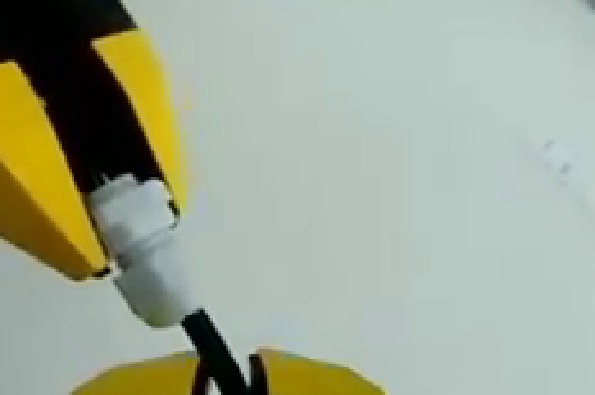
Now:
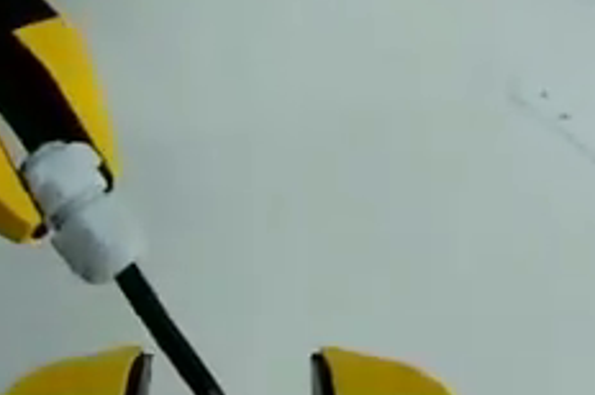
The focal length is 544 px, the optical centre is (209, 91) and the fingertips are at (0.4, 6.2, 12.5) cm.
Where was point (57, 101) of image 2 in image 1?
[133, 130]
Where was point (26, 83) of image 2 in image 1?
[101, 105]
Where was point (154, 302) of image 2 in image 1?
[216, 340]
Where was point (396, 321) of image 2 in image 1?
[379, 344]
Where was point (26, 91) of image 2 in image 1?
[100, 114]
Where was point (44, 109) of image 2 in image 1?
[119, 137]
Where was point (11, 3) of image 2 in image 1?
[89, 7]
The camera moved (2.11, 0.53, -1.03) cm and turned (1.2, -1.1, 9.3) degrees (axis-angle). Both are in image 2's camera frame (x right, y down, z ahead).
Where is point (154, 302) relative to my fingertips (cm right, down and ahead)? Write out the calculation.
Same point in image 1: (216, 340)
Lens distortion: large, but it has little effect on this depth
Without the rotation = (216, 340) rotated by (-1.2, 1.1, -9.3) degrees = (268, 349)
Shift in x = 268 - 154 = 114 px
Pixels from centre = 268 - 209 = 59 px
Depth = (focal length * move right - pixels from centre * move ahead) / shift = (544 * 2.11 - 59 * (-1.03)) / 114 = (1147.84 - (-60.77)) / 114 = 1208.61 / 114 = 10.6 cm
Right of the camera: about -1.1 cm
Down from the camera: about 4.4 cm
Offset = (right, down, depth) - fingertips = (-1.1, 4.4, 10.6) - (0.4, 6.2, 12.5) = (-1.5, -1.8, -1.9) cm
Is that point where the fingertips would close? no
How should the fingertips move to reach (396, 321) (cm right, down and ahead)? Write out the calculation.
Same point in image 1: (379, 344)
Lens distortion: too large to triangulate
Depth: about 29.9 cm
Right of the camera: about 11.5 cm
Down from the camera: about 14.1 cm
Offset = (right, down, depth) - fingertips = (11.5, 14.1, 29.9) - (0.4, 6.2, 12.5) = (11.1, 7.9, 17.4) cm
Is that point where the fingertips would close? no
